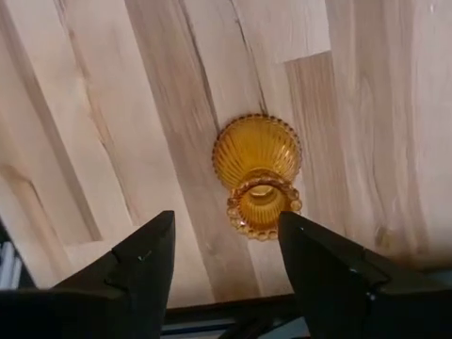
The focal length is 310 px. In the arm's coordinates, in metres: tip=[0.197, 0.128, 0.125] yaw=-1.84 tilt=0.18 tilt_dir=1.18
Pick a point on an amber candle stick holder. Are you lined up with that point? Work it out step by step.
Amber candle stick holder: pixel (257, 145)
Spot straight below the gripper: (248, 145)
Error right in the picture ≈ 0.007 m
Error up in the picture ≈ 0.000 m
Picture right, in the arm's axes = (cos(yaw), sin(yaw)) = (cos(-1.84), sin(-1.84)) = (-0.266, -0.964)
Picture up, in the arm's axes = (-sin(yaw), cos(yaw)) = (0.964, -0.266)
Move = error right × picture right + error up × picture up = 0.007 × (-0.266, -0.964) + 0.000 × (0.964, -0.266) = (-0.002, -0.007) m
New position = tip + move = (0.197, 0.128) + (-0.002, -0.007) = (0.195, 0.121) m
Length of the move = √((-0.002)² + (-0.007)²) = 0.007 m
Lined up (within 0.02 m)? 0.007 < 0.02, so yes
